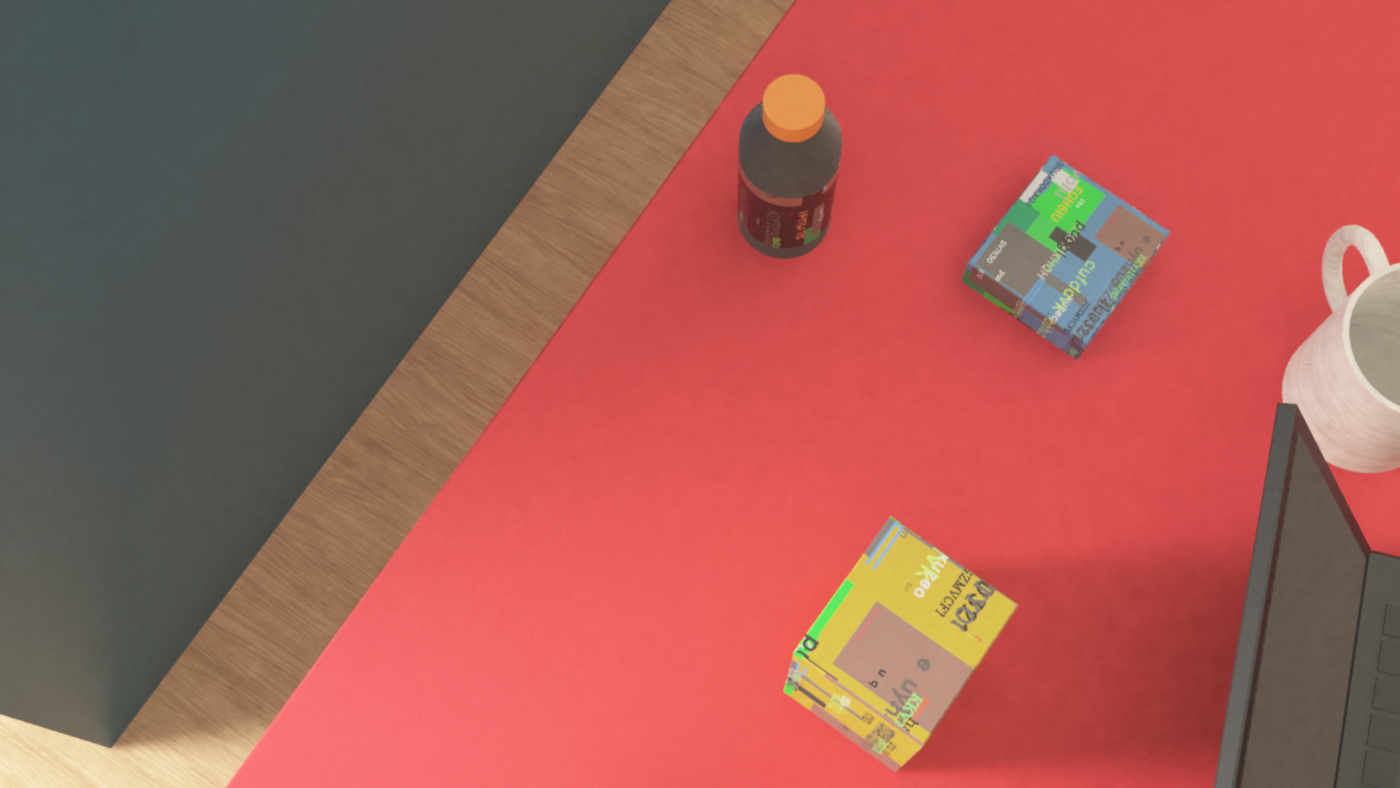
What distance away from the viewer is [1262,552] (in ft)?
2.229

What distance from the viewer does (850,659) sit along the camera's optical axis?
0.725 meters

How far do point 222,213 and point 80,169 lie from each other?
0.626 ft

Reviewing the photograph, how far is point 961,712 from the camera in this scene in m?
0.838

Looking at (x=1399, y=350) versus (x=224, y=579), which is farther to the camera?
(x=224, y=579)

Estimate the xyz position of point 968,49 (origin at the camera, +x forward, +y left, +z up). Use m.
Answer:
(0.956, -0.155, 0.199)

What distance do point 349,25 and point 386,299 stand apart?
401 millimetres

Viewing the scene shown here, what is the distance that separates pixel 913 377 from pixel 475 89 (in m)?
0.749

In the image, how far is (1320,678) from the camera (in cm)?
76.6

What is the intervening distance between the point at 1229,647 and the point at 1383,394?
164mm

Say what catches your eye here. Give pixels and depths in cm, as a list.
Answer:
- bottle (788, 169): 82.1 cm

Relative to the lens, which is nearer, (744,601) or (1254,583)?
(1254,583)

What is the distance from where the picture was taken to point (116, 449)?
4.222 ft

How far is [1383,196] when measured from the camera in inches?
36.38

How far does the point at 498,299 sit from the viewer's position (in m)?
1.746

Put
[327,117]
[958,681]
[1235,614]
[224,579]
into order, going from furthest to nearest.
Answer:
[224,579]
[327,117]
[1235,614]
[958,681]

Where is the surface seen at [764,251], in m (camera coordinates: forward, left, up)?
(0.913, -0.036, 0.079)

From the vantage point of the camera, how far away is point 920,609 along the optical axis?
731 millimetres
